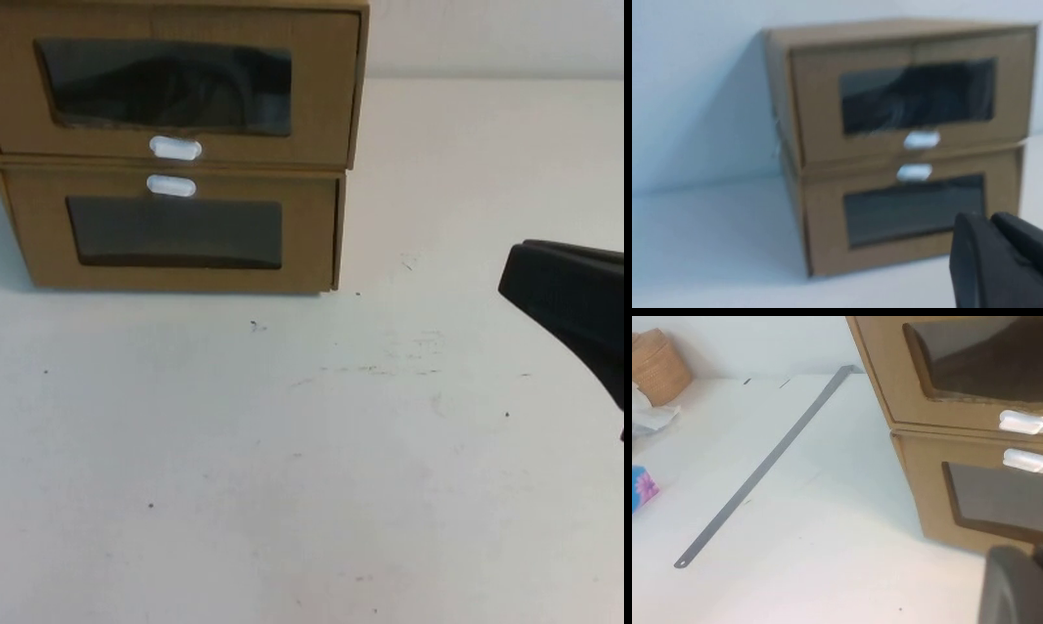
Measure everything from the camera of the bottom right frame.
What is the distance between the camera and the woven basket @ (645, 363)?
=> 148.7 centimetres
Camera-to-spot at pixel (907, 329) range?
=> 49.0 centimetres
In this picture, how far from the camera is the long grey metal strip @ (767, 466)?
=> 97.7 centimetres
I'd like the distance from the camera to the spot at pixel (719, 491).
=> 97.0 centimetres
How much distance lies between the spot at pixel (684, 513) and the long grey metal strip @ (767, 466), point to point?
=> 15.7 centimetres
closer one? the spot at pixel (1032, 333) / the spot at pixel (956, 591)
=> the spot at pixel (1032, 333)
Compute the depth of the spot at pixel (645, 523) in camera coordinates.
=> 98.1 centimetres
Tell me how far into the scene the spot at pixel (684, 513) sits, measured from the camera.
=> 95.6 centimetres
